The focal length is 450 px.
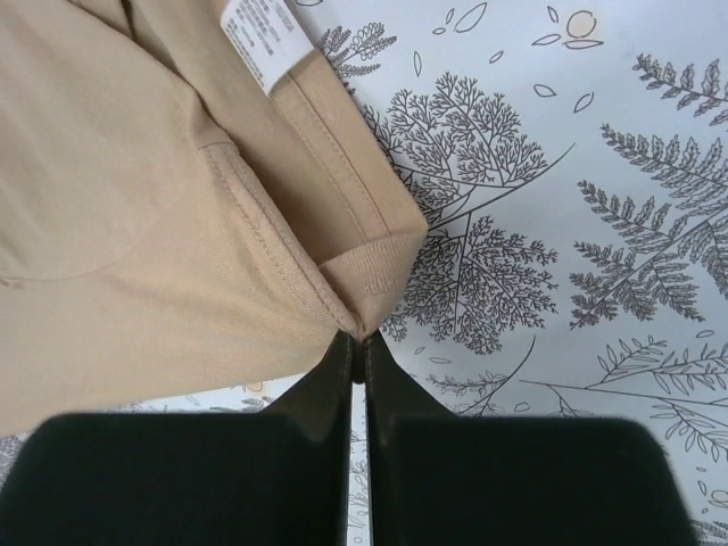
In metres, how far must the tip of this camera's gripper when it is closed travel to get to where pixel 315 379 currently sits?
0.052

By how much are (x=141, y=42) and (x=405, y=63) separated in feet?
0.372

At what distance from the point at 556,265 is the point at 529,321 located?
0.98 inches

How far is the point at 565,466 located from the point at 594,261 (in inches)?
5.50

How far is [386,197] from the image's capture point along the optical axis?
163 mm

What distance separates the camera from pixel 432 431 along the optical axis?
0.033 m

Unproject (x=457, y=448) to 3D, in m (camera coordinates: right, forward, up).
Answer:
(0.007, 0.032, -0.012)

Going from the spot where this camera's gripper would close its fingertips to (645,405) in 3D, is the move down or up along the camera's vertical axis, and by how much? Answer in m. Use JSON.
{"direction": "down", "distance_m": 0.029}

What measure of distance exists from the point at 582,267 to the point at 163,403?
0.252 metres

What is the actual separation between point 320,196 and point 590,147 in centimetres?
9.6

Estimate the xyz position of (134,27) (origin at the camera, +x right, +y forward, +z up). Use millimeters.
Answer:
(-94, 181, 102)

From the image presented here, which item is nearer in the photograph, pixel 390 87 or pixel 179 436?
pixel 179 436

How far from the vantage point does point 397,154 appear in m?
0.164

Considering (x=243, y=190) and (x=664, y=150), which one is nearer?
(x=664, y=150)

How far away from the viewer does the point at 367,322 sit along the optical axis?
15.3 centimetres

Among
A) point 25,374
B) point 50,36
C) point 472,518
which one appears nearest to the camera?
point 472,518

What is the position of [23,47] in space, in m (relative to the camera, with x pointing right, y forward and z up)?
(-0.157, 0.203, 0.106)

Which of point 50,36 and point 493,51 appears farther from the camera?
point 50,36

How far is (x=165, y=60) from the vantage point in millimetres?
180

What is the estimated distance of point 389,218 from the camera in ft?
0.538

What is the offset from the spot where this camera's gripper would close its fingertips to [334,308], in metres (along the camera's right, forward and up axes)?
(-0.009, 0.009, 0.008)

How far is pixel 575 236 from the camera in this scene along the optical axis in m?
0.153

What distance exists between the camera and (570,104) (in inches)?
5.41

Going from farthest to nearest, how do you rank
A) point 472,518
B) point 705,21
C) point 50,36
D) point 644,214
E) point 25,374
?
point 25,374 → point 50,36 → point 644,214 → point 705,21 → point 472,518

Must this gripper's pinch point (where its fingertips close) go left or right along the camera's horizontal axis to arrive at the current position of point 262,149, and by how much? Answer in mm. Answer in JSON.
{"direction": "left", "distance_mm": 39}

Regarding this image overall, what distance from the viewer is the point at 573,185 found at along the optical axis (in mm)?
146

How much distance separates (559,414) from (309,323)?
11.0 centimetres
